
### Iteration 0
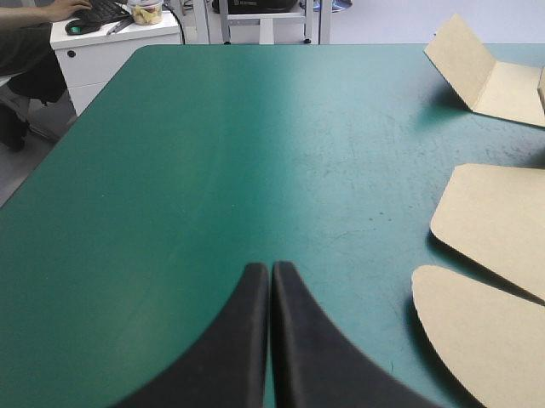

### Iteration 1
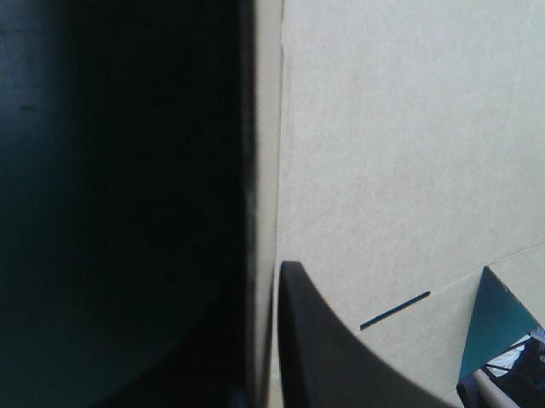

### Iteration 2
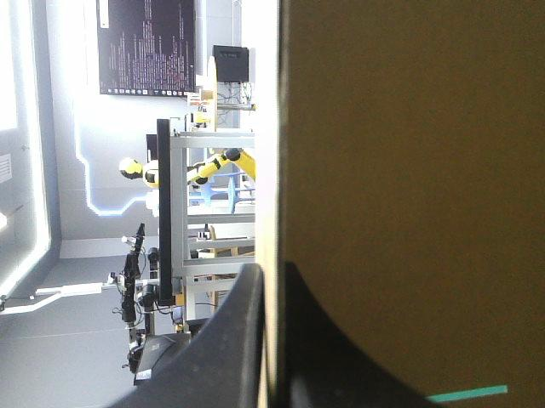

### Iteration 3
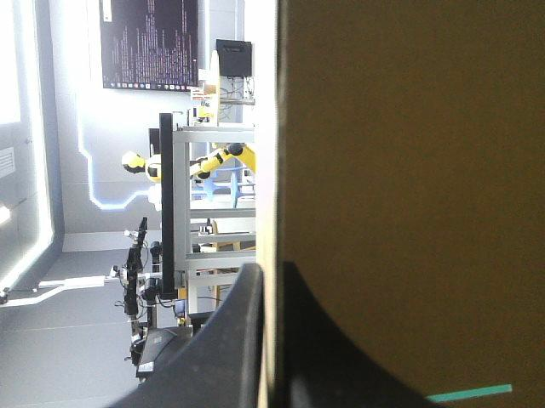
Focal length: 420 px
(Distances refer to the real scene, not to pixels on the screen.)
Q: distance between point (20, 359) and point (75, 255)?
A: 69.7 in
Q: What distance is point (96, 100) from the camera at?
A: 190.7 in
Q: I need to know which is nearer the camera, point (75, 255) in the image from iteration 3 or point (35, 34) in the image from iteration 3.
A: Point (35, 34) in the image from iteration 3
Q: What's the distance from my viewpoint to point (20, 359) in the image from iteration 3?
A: 138.5 in
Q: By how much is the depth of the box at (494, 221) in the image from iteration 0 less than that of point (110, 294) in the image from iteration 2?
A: 158.1 in
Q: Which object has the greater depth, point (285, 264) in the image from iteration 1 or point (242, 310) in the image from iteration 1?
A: Point (285, 264) in the image from iteration 1
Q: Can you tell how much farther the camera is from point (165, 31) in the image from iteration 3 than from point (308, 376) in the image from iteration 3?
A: 185.0 in
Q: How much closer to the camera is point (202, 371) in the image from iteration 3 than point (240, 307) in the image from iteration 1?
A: 0.9 in
